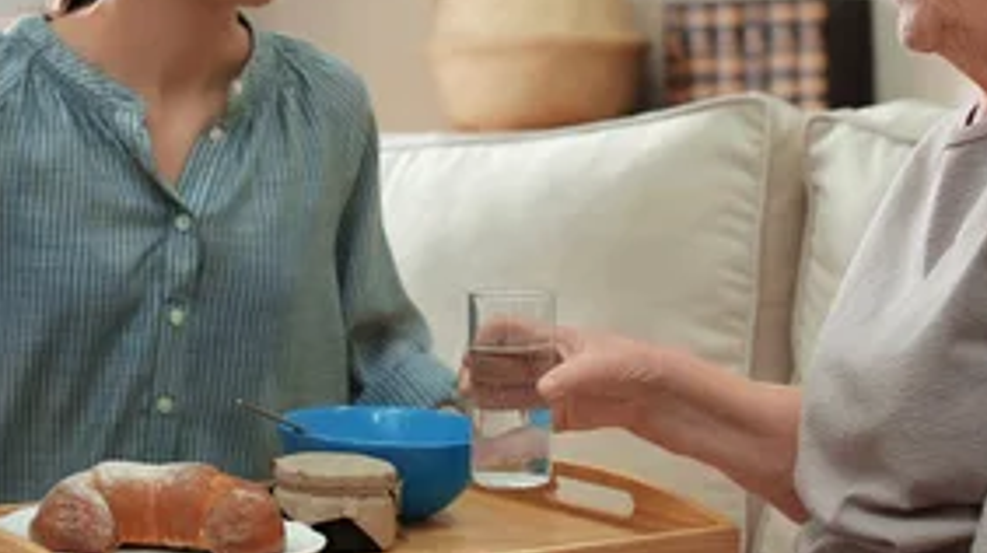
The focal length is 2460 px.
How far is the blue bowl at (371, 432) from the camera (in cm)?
177.8
